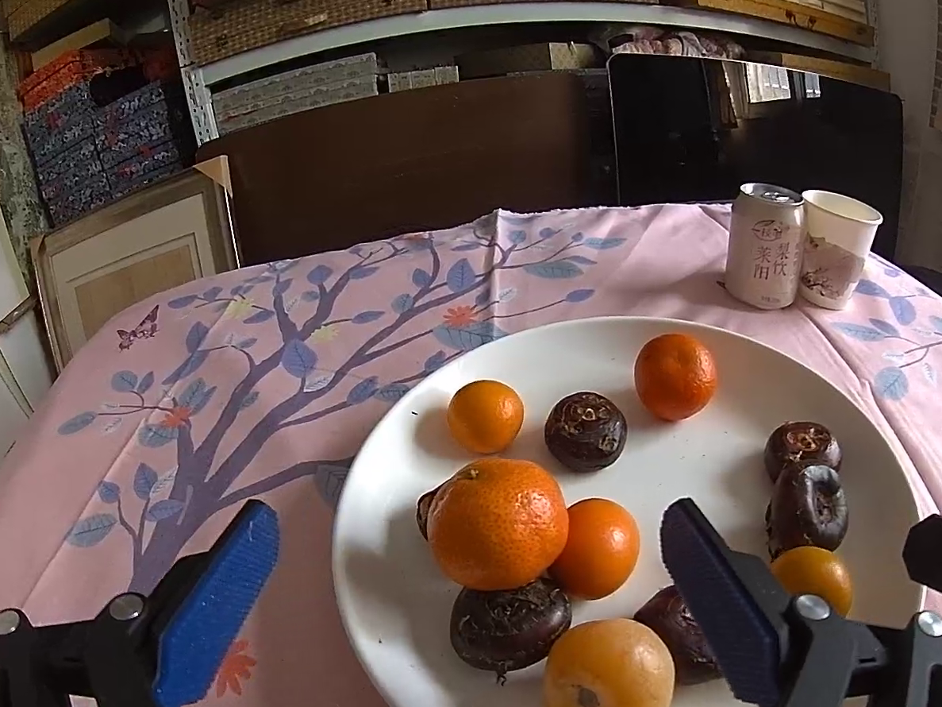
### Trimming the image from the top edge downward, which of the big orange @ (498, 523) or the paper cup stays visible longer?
the big orange

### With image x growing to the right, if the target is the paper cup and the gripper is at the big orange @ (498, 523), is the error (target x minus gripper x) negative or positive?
positive

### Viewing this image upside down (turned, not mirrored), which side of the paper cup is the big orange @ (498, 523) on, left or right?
right

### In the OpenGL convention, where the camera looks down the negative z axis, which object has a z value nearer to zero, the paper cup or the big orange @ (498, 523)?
the big orange

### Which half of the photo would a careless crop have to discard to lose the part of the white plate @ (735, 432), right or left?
right

